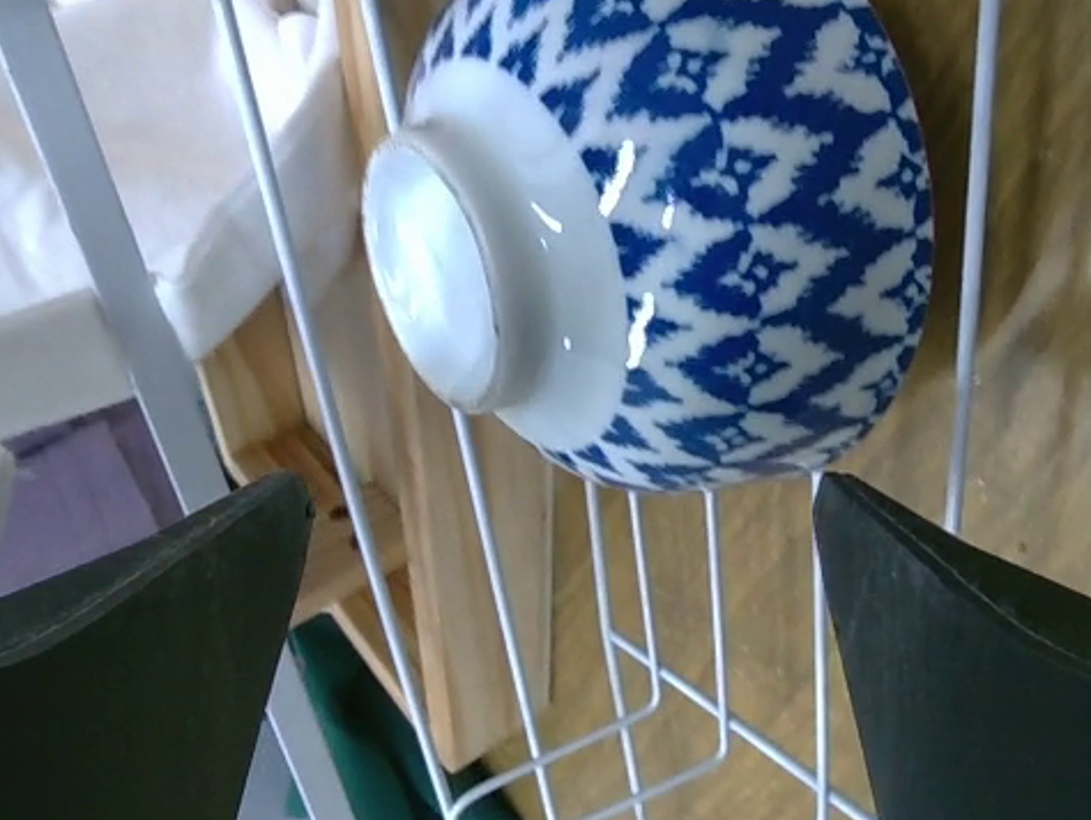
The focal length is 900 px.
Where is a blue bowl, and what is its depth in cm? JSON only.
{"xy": [705, 164], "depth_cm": 12.6}
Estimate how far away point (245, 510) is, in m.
0.125
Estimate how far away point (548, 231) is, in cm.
13.4
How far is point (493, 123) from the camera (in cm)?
13.7
